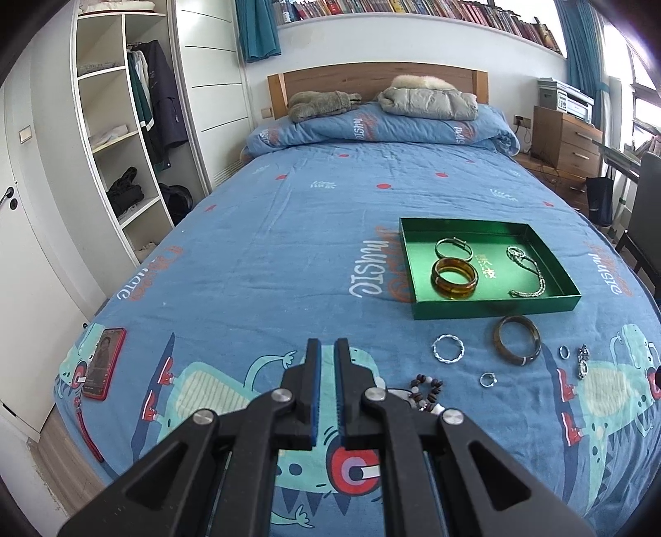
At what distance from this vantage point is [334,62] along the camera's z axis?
4.259ft

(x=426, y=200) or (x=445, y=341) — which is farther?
(x=426, y=200)

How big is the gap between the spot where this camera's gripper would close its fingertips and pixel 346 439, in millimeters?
66

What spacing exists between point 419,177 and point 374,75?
3.883 feet

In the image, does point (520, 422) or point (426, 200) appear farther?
point (426, 200)

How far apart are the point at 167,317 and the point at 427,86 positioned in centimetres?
157.2

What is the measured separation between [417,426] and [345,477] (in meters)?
0.195

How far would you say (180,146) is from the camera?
1.162 metres

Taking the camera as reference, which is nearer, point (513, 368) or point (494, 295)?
point (513, 368)

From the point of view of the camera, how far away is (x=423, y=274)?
14.96 inches

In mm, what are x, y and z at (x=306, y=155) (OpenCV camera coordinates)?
(-95, -573, 1085)

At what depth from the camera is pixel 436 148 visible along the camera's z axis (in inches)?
41.26

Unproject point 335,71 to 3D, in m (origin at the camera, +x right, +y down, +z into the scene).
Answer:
(0.055, -1.420, 1.311)

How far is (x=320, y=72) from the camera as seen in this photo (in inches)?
52.45

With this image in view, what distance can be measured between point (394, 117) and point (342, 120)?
27.7 cm

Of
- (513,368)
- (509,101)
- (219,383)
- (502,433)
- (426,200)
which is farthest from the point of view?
(509,101)

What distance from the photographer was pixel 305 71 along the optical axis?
1.337 meters

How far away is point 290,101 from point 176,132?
27.42 inches

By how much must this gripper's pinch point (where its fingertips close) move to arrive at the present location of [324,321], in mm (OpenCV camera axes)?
(-3, 23, 208)

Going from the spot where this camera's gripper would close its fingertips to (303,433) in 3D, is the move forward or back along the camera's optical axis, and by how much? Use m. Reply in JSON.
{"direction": "back", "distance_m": 0.064}

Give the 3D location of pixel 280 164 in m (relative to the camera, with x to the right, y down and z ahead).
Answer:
(-0.203, -0.500, 1.020)

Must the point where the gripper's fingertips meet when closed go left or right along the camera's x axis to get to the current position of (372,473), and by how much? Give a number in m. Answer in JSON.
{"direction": "right", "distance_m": 0.044}

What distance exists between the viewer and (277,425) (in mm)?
69

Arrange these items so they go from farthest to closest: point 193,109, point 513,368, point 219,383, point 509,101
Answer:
point 509,101
point 193,109
point 219,383
point 513,368

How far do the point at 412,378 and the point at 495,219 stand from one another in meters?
0.468

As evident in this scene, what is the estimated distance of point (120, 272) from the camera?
85.6cm

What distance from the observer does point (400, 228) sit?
17.84 inches
